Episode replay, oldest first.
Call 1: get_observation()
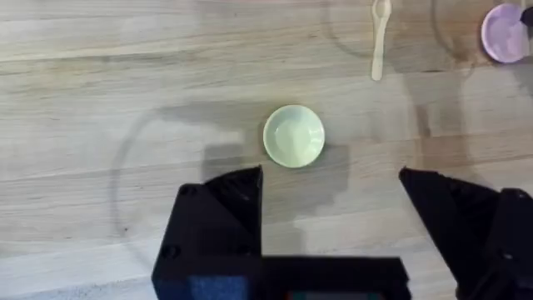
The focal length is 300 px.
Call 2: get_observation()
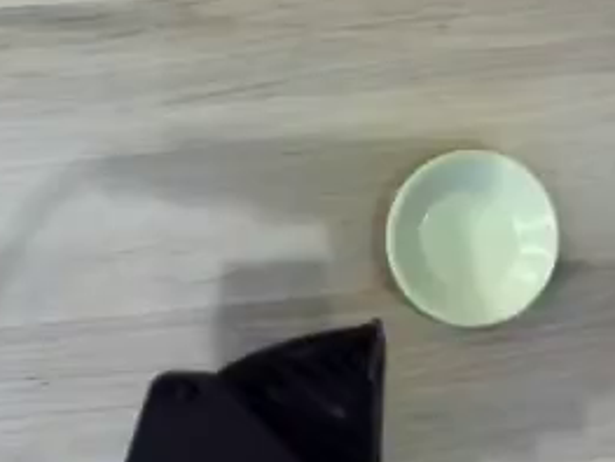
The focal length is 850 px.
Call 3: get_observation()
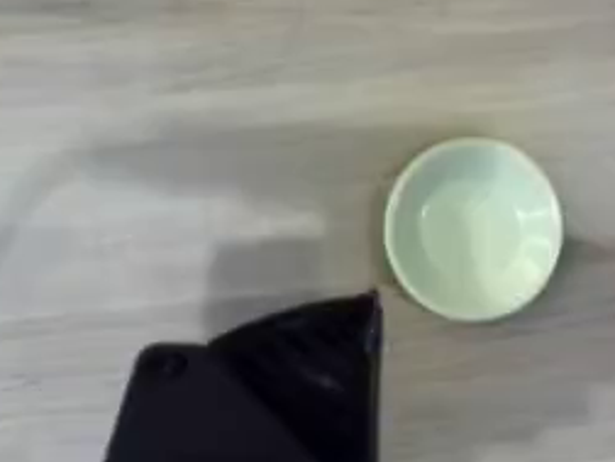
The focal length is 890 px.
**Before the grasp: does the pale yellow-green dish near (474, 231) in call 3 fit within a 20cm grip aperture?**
Yep.

